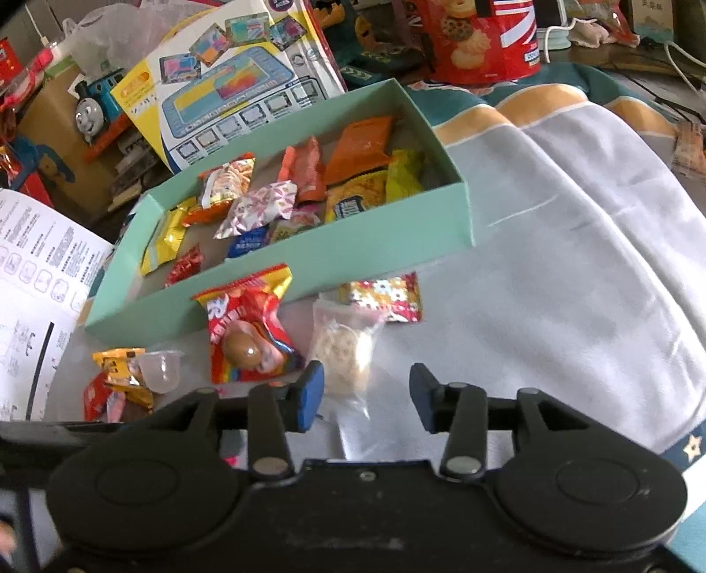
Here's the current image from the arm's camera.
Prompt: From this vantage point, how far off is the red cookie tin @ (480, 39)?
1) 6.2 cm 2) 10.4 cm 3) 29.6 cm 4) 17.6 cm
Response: 3) 29.6 cm

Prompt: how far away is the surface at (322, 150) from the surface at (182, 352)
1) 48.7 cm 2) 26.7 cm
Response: 2) 26.7 cm

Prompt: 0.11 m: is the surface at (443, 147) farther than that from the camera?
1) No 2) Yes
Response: 2) Yes

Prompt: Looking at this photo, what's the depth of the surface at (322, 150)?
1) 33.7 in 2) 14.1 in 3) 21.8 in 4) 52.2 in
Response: 2) 14.1 in

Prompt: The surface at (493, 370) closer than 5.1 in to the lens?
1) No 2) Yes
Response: 1) No

